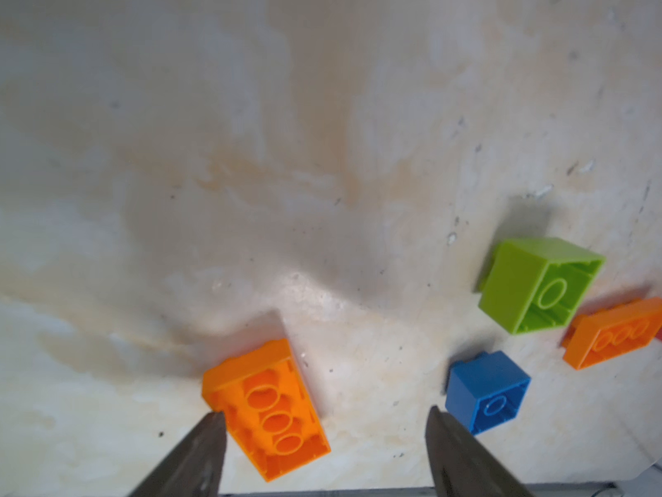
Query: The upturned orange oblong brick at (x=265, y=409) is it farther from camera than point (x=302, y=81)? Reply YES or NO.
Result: YES
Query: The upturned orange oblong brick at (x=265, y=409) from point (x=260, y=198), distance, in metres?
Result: 0.071 m
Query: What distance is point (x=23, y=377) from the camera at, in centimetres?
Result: 7.5 cm
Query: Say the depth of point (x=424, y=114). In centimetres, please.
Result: 8.5 cm
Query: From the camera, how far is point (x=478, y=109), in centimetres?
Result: 9.0 cm
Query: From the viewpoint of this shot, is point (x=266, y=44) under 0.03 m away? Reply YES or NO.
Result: NO
